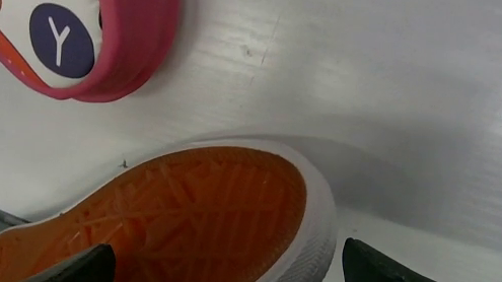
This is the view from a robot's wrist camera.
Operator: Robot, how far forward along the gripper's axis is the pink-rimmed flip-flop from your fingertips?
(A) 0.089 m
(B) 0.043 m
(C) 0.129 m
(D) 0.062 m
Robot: B
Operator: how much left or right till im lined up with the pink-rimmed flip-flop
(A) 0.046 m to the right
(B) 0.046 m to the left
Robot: B
